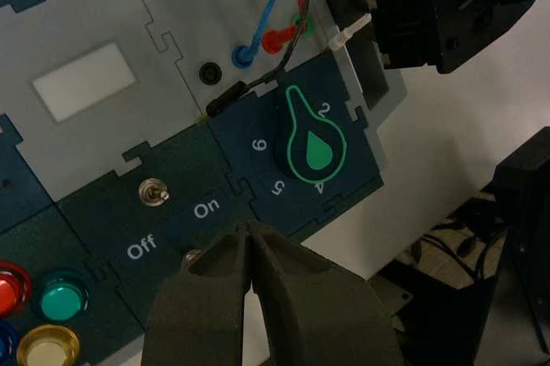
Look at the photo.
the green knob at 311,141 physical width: 5.1 centimetres
